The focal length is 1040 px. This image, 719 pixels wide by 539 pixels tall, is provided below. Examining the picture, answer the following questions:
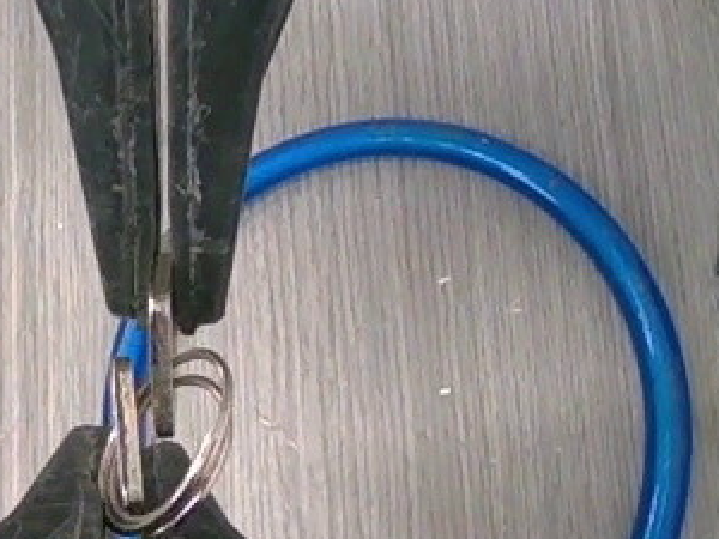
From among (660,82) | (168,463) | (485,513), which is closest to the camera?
(168,463)

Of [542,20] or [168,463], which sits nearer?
[168,463]

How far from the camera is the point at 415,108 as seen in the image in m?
0.35

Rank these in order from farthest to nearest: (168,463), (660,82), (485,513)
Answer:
(660,82), (485,513), (168,463)

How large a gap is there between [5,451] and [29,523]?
0.823ft

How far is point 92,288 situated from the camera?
1.135 feet

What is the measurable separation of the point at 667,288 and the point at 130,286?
24.0cm

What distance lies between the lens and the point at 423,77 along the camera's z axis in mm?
351

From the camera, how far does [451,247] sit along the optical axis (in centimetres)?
33.8

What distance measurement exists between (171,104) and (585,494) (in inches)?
9.59

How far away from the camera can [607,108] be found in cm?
34.3

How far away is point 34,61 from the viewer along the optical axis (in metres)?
0.37

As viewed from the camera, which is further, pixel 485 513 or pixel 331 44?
pixel 331 44

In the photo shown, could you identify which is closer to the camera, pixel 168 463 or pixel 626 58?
pixel 168 463

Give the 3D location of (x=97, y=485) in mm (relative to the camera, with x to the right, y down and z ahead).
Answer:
(-32, 26, 122)

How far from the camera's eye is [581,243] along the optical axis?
330 mm

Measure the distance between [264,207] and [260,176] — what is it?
1.2 cm

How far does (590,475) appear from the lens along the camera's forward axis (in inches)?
12.59

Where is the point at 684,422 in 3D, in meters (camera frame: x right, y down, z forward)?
(0.089, 0.044, 0.312)

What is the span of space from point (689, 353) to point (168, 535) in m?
0.25

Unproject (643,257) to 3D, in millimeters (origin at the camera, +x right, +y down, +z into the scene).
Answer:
(82, -3, 332)

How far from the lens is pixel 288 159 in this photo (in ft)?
1.12
